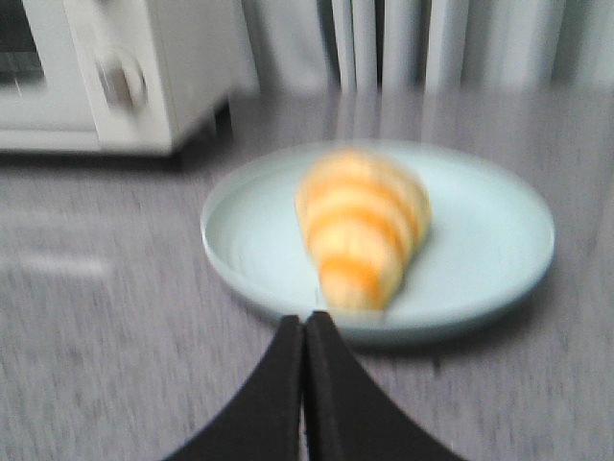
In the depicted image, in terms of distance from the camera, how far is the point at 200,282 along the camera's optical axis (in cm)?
27.1

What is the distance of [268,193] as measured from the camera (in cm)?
34.3

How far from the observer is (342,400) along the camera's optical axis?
0.076 m

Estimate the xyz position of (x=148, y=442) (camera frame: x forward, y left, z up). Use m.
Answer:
(0.182, 0.062, -0.085)

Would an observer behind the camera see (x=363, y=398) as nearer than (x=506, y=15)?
Yes

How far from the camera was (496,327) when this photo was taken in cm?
23.1

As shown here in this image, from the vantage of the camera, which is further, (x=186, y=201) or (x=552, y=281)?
(x=186, y=201)

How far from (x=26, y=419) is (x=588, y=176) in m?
0.403

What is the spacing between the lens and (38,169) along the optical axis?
1.395 ft

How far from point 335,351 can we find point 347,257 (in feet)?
0.480

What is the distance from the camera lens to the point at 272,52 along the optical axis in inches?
26.87

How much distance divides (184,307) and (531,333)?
174 mm

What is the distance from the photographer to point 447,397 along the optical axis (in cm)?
19.6

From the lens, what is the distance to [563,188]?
1.186 feet

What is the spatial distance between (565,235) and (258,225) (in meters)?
0.199

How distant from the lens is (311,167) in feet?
1.203

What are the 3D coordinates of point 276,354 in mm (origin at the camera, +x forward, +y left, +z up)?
(91, 7, -26)

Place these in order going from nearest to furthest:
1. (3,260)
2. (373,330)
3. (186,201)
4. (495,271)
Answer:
(373,330)
(495,271)
(3,260)
(186,201)

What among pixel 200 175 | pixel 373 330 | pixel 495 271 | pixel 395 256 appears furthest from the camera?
pixel 200 175

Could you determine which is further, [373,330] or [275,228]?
[275,228]

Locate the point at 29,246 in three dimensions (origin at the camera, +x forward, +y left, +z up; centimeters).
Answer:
(31.3, 18.6, -1.7)

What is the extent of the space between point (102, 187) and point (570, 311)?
346 mm

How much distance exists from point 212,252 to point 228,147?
0.753 feet
